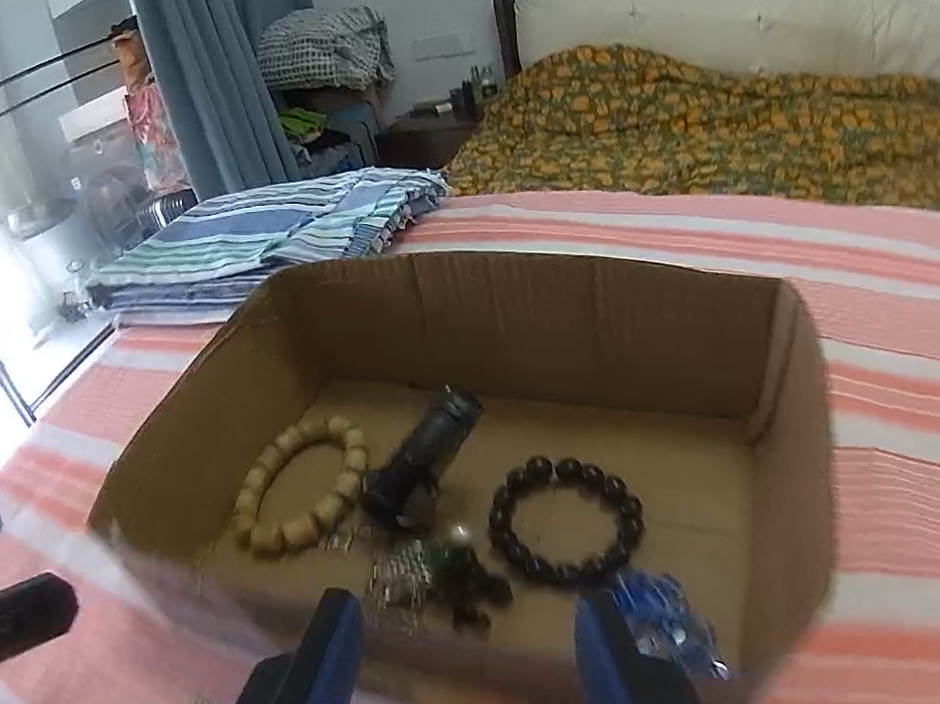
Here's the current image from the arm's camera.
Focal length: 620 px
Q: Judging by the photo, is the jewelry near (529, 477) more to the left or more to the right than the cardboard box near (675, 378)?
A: Left.
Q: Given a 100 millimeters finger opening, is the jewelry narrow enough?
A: Yes.
